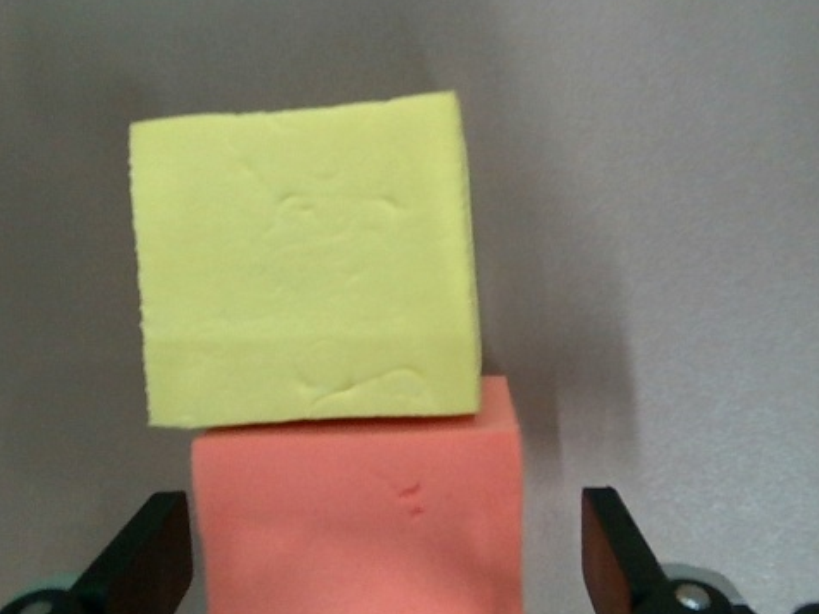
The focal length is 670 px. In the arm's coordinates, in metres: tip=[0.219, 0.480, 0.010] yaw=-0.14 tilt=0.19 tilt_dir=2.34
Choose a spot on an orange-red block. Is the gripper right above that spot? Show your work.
Orange-red block: pixel (367, 544)
Where the gripper would land: (386, 498)
Error right in the picture ≈ 0.004 m
Error up in the picture ≈ 0.006 m (measured in the arm's xy plane; from this camera angle, the point appears below the landing spot)
Picture right, in the arm's axes = (cos(yaw), sin(yaw)) = (cos(-0.14), sin(-0.14)) = (0.990, -0.140)
Picture up, in the arm's axes = (-sin(yaw), cos(yaw)) = (0.140, 0.990)
Move = error right · picture right + error up · picture up = 0.004 · (0.990, -0.140) + 0.006 · (0.140, 0.990) = (0.005, 0.005) m
Goal = tip + move = (0.219, 0.480) + (0.005, 0.005) = (0.224, 0.485) m
Distance to move = √(0.005² + 0.005²) = 0.007 m
Lined up (within 0.02 m)? 0.007 < 0.02, so yes
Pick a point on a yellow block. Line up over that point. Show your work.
Yellow block: pixel (305, 264)
Where the gripper would land: (386, 498)
Error right in the picture ≈ -0.005 m
Error up in the picture ≈ 0.059 m
Picture right, in the arm's axes = (cos(yaw), sin(yaw)) = (cos(-0.14), sin(-0.14)) = (0.990, -0.140)
Picture up, in the arm's axes = (-sin(yaw), cos(yaw)) = (0.140, 0.990)
Move = error right · picture right + error up · picture up = -0.005 · (0.990, -0.140) + 0.059 · (0.140, 0.990) = (0.003, 0.059) m
Goal = tip + move = (0.219, 0.480) + (0.003, 0.059) = (0.222, 0.539) m
Distance to move = √(0.003² + 0.059²) = 0.059 m
Lined up already (within 0.02 m)? 0.059 ≥ 0.02, so no
